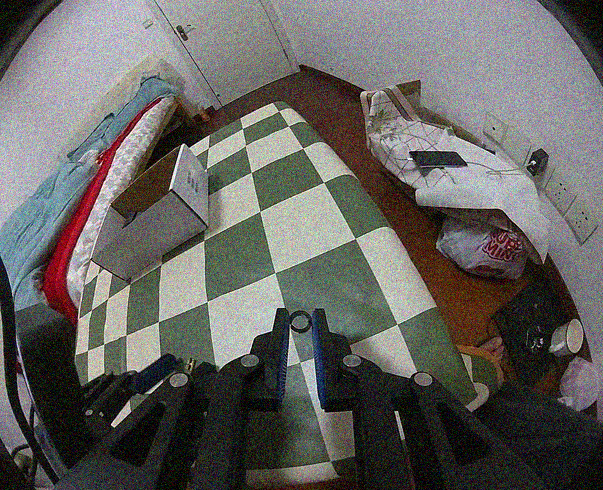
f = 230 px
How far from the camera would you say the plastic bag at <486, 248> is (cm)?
40.9 centimetres

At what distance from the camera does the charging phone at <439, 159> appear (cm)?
49.0 centimetres

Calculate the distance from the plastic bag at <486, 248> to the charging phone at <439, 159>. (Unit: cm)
25.6 centimetres

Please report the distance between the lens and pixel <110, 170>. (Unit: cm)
65.5 centimetres

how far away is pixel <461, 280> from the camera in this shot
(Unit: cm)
52.8 centimetres

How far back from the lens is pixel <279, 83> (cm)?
171.8 centimetres

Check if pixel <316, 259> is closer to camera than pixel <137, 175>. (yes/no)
yes

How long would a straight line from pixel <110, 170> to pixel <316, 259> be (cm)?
96.3 centimetres

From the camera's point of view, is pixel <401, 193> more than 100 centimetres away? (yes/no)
no

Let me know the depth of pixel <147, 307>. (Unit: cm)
23.6 centimetres

